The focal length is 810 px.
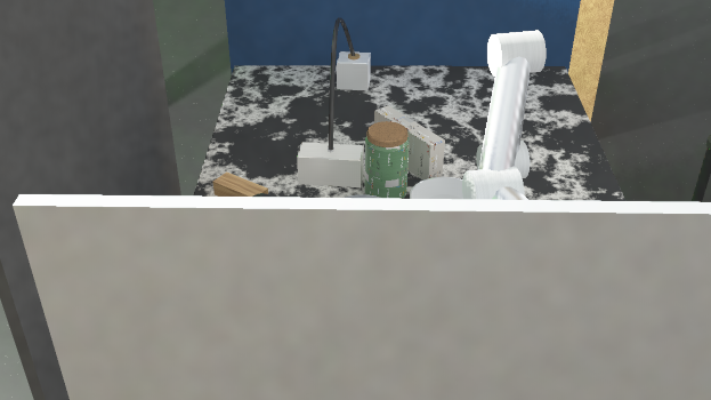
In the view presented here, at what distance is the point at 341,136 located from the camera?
1.790 meters

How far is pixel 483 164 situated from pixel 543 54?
0.667 feet

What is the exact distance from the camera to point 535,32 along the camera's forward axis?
4.054 feet

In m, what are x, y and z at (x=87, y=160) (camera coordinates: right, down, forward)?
(-0.520, -0.077, 1.544)

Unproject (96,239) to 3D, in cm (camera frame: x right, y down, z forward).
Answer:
(-26.6, 4.0, 81.7)

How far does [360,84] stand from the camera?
1.959m

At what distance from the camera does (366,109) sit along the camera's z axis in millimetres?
1895

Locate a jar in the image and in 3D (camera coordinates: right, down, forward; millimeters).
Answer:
[387, 160], at (60, -74, 1514)

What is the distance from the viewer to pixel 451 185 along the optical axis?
160.4 centimetres

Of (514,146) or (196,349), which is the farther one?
(514,146)

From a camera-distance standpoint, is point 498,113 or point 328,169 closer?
point 498,113

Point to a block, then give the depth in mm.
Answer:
(236,186), 1567 mm

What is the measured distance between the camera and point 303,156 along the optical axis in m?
1.595

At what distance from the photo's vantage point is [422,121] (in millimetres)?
1845

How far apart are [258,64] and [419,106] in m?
0.462

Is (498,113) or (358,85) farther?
(358,85)

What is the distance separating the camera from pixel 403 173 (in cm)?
154.7

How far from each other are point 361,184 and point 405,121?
162 mm

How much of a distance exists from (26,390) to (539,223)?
1.724m
